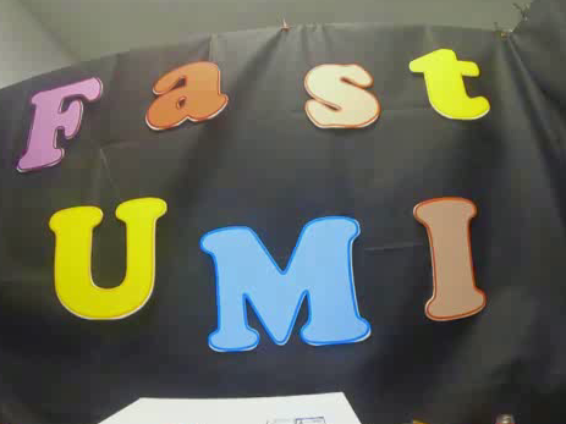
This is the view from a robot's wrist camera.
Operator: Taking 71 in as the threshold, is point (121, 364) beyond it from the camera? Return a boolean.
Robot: false
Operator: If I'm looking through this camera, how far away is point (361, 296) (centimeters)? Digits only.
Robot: 79.0
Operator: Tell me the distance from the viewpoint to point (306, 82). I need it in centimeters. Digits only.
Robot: 97.2
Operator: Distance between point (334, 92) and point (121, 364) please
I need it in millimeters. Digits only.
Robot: 888
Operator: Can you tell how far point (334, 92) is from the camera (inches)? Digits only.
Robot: 37.6
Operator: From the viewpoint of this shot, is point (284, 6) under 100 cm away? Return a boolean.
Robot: false
